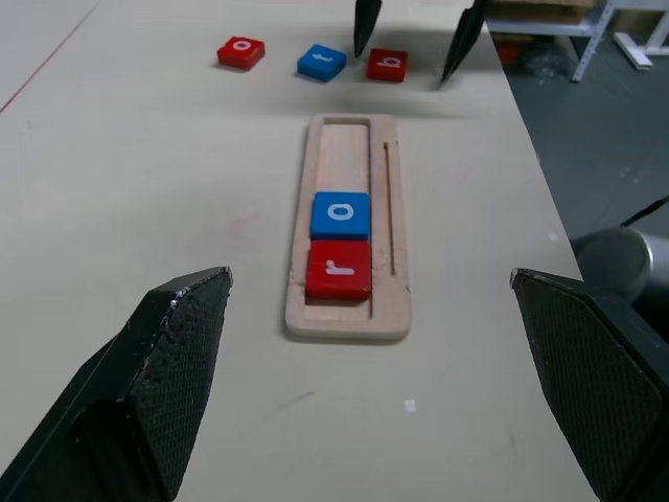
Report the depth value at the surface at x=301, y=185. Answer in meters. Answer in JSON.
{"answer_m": 0.247}

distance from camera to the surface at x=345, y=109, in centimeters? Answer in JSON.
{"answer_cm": 29.8}

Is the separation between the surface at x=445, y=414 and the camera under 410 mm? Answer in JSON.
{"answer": true}

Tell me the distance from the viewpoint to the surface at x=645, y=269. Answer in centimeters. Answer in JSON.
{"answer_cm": 32.0}

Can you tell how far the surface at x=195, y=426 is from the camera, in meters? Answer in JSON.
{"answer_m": 0.078}

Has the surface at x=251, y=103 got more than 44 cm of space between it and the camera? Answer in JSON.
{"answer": false}

